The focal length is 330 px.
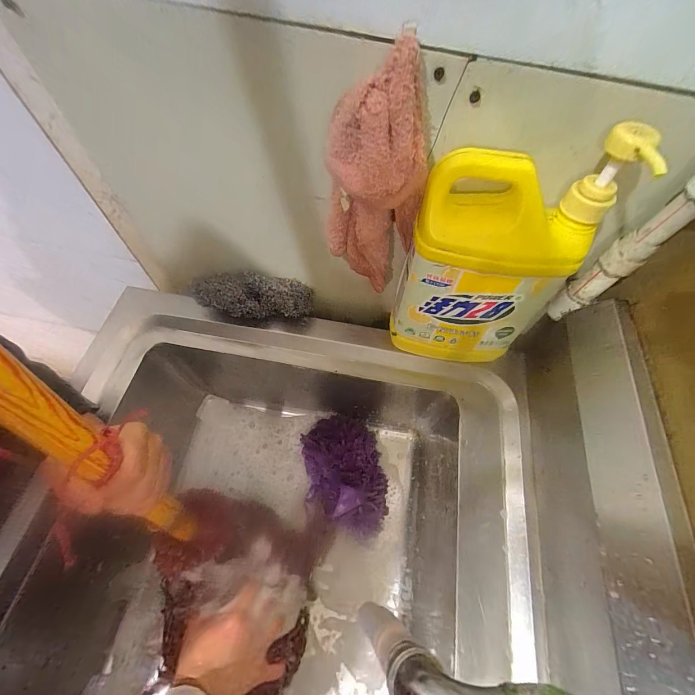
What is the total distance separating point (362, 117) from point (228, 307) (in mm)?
256

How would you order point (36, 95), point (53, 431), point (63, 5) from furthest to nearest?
1. point (36, 95)
2. point (63, 5)
3. point (53, 431)

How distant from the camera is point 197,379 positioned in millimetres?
529

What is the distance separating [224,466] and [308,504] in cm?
16.1

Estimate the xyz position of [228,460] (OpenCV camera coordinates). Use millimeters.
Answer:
(-208, 198, 572)

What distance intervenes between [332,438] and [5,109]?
554mm

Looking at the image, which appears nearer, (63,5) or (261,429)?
(63,5)

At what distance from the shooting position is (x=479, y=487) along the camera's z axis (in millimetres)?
366

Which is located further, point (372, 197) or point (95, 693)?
point (95, 693)

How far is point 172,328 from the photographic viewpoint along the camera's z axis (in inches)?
17.28

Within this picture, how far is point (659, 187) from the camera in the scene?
265 mm

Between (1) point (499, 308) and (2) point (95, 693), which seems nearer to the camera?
(1) point (499, 308)

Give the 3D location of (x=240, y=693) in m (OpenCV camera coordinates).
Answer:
(-0.123, 0.399, 0.377)

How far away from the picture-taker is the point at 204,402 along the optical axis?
0.60m

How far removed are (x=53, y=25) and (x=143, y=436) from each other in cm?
33.2

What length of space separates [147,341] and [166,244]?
14.0cm

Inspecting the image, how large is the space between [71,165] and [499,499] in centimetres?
59.9

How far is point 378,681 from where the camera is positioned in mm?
446

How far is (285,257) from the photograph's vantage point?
0.44 metres

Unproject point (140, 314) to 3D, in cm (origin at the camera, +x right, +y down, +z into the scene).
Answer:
(-28.0, -4.4, 44.2)

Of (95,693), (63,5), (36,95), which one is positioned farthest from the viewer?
(95,693)

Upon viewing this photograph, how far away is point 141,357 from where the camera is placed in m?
0.43

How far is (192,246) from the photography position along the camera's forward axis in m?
0.46
